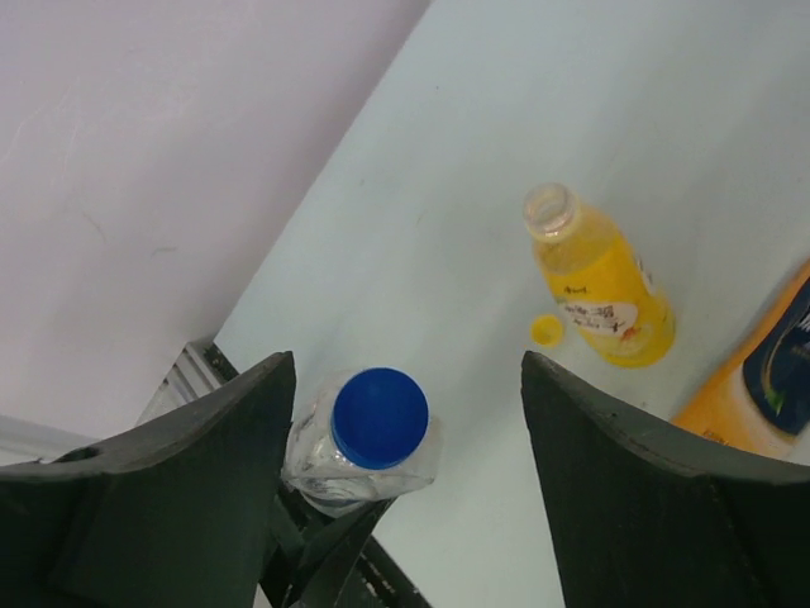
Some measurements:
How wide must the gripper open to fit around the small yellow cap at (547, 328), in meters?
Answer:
0.031 meters
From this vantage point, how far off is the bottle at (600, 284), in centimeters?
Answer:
29.3 centimeters
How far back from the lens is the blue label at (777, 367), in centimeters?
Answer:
31.1 centimeters
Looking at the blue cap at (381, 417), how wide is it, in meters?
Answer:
0.031 meters
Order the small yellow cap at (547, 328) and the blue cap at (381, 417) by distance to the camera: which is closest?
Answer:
the blue cap
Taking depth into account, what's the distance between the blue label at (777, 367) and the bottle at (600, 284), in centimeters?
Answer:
13.3 centimeters
